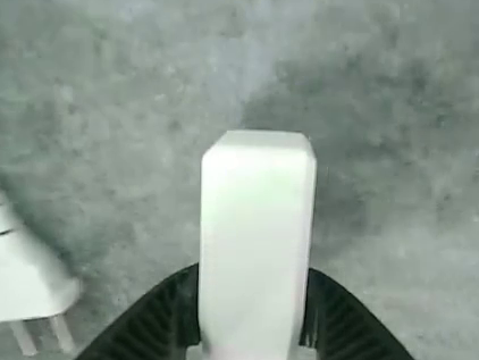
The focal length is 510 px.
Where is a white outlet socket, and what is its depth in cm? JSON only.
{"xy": [255, 239], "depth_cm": 10.7}
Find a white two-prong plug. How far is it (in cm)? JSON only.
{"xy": [17, 273], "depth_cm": 14.9}
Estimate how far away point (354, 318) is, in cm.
10.9
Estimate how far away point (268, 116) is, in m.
0.14
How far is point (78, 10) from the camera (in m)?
0.13
